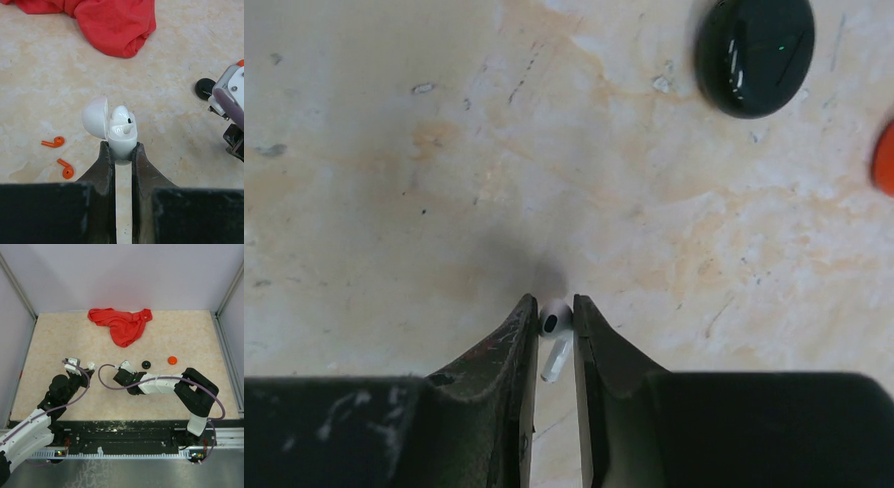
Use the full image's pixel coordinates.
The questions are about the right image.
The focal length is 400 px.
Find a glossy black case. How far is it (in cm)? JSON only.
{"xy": [754, 53], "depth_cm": 14.0}
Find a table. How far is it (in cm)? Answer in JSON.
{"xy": [387, 173], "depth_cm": 11.7}
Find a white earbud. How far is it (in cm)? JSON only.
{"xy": [556, 321], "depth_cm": 14.7}
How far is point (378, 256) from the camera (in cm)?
12.4
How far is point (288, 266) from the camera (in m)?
0.113
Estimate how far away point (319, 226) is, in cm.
11.4
